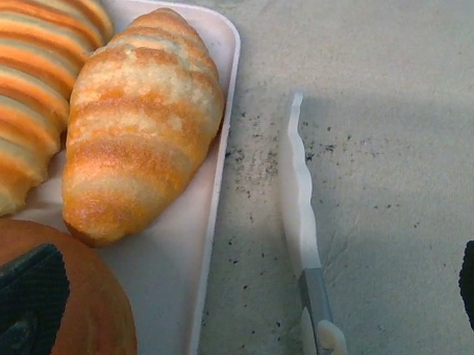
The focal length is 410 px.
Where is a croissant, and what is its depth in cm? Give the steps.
Position in the image: (146, 111)
Endpoints: (73, 89), (196, 171)
Apparent span = √((196 - 73)² + (171 - 89)²) = 148 px
Physical span ≈ 6.4 cm
Depth = focal length × physical span / apparent span = 410 × 6.4 / 148 = 17.7 cm
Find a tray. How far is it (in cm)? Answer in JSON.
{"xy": [159, 264], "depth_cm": 16.6}
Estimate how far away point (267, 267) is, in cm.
17.3
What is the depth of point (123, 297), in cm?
13.7
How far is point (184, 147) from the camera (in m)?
0.173
